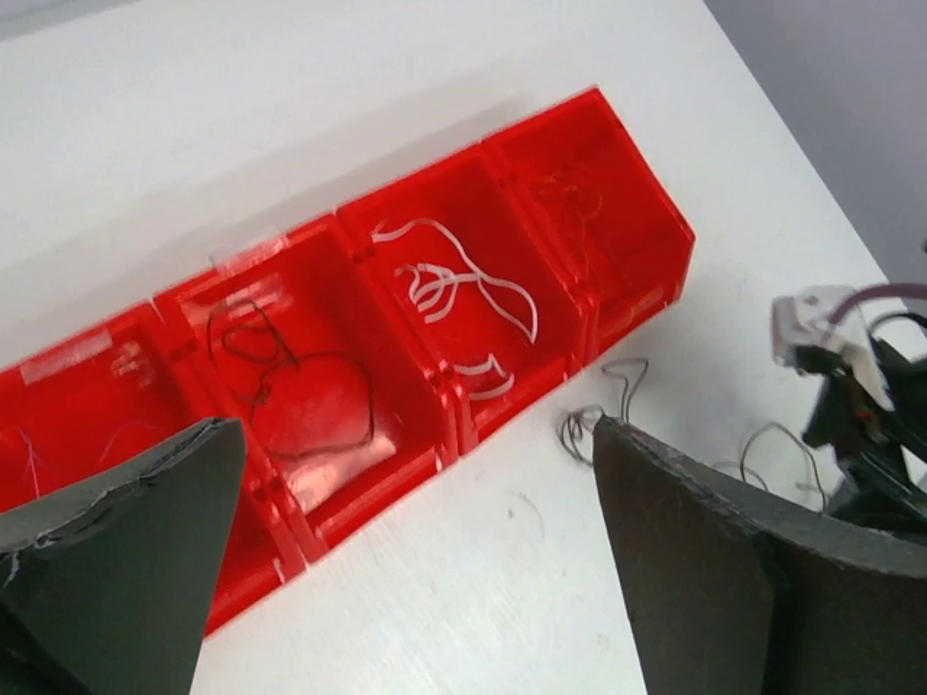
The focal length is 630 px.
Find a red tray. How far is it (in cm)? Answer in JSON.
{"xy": [322, 372], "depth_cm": 44.3}
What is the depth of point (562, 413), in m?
0.50
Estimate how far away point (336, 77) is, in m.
0.50
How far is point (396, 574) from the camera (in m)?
0.43
